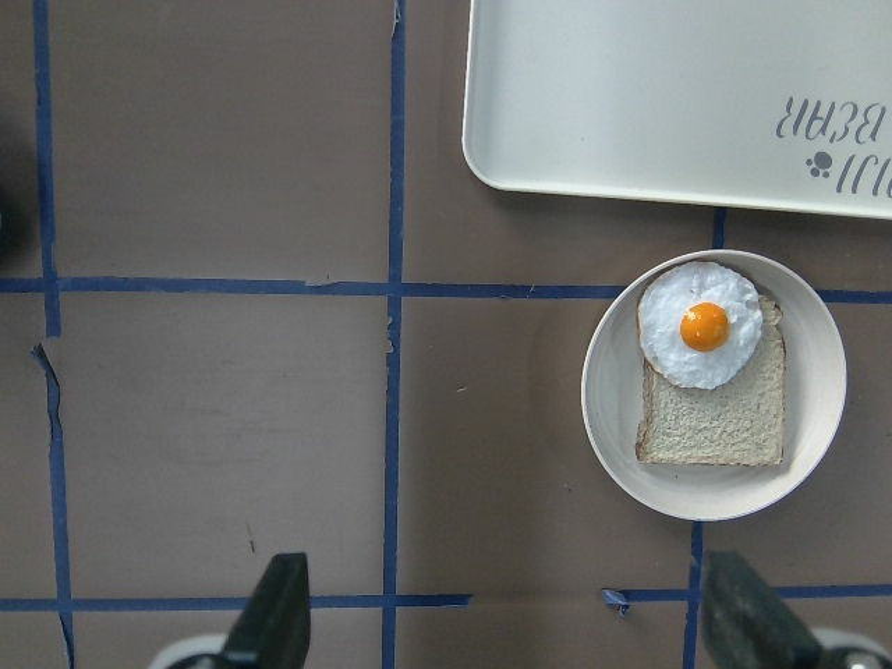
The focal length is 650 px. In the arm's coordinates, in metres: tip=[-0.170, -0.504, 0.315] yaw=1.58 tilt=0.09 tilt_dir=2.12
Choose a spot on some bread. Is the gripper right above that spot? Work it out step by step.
Bread: pixel (729, 424)
Going straight down, the gripper lands at: (435, 387)
Offset right in the picture ≈ 0.216 m
Offset up in the picture ≈ -0.032 m
Picture right, in the arm's axes = (cos(yaw), sin(yaw)) = (cos(1.58), sin(1.58)) = (-0.009, 1.000)
Picture up, in the arm's axes = (-sin(yaw), cos(yaw)) = (-1.000, -0.009)
Move = offset right × picture right + offset up × picture up = 0.216 × (-0.009, 1.000) + (-0.032) × (-1.000, -0.009) = (0.030, 0.216) m
New position = tip + move = (-0.170, -0.504) + (0.030, 0.216) = (-0.140, -0.288) m
Distance to move = √(0.030² + 0.216²) = 0.218 m
Lined up (within 0.02 m)? 0.218 ≥ 0.02, so no
